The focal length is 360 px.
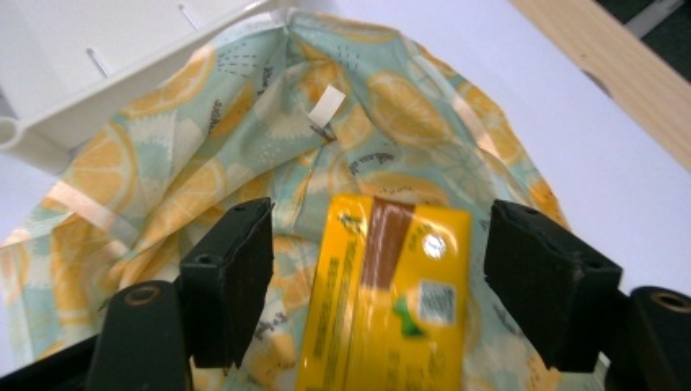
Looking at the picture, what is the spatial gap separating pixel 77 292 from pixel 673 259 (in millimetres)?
316

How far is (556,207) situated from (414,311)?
132mm

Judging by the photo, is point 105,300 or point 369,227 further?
point 105,300

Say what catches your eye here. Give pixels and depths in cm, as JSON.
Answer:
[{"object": "cloth", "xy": [163, 188], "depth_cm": 14.5}, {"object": "yellow packet", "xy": [390, 300], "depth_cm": 9.2}]

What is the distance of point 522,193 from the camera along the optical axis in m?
0.183

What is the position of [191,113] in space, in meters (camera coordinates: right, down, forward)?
(-0.063, -0.034, 0.145)

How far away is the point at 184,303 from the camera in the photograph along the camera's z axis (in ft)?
0.221

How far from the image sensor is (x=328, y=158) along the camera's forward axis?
0.623ft

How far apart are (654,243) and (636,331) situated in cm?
21.4

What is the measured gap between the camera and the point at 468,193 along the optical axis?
0.183 metres

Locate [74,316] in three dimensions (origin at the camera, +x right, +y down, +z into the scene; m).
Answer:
(-0.099, 0.045, 0.129)

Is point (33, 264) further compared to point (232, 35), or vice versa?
point (33, 264)

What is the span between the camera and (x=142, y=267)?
150mm

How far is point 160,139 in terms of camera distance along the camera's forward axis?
14.1cm

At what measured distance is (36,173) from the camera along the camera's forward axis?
19.8 cm

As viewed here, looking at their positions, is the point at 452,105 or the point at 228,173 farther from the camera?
the point at 452,105

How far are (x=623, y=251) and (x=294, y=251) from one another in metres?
0.200

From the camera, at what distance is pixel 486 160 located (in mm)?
182
